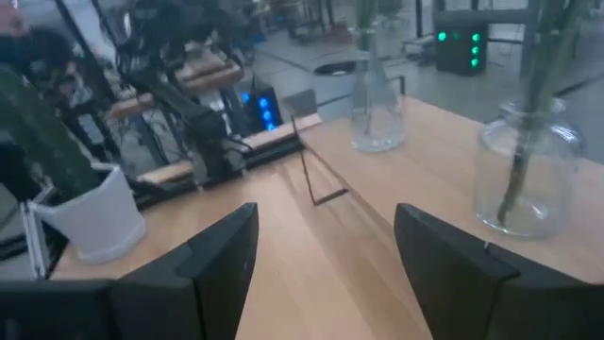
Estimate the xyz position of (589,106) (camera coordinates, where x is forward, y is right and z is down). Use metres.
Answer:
(2.205, 2.120, -0.465)

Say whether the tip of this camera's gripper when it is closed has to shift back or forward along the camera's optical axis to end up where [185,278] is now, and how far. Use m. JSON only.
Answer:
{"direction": "back", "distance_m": 0.051}

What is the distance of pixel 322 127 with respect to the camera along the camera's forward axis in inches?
18.98

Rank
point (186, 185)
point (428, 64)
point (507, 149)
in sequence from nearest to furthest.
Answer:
point (507, 149) < point (186, 185) < point (428, 64)

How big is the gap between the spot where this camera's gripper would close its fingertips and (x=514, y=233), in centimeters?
19.4

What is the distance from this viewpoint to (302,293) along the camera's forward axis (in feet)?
1.332

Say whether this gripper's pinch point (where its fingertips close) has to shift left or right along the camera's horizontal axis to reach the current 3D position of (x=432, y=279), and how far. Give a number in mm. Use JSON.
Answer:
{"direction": "right", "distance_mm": 25}

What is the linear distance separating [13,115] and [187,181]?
1.061ft

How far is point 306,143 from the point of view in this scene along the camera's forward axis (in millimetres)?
451

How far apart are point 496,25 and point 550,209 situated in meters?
3.632

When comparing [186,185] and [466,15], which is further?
[466,15]

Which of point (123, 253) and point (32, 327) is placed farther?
point (123, 253)

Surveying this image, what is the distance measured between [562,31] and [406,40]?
4.045m

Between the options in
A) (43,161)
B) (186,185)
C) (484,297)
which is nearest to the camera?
(484,297)

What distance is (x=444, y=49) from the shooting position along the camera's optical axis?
3150 millimetres

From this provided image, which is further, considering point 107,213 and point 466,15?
point 466,15

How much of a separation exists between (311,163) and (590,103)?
104.82 inches

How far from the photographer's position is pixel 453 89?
2.827 m

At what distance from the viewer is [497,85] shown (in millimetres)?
2688

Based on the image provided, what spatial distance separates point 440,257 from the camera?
7.7 cm

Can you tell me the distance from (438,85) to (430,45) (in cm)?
81.6

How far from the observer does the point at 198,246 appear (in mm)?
72

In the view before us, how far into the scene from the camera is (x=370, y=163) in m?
0.362

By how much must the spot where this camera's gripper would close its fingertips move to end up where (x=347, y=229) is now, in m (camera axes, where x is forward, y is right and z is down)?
(0.379, 0.066, 0.078)

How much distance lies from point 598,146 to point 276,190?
2.204m

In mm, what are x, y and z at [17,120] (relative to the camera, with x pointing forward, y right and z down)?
(456, -429, -75)

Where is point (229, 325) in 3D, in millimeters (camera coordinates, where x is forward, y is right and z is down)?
(71, -17, 37)
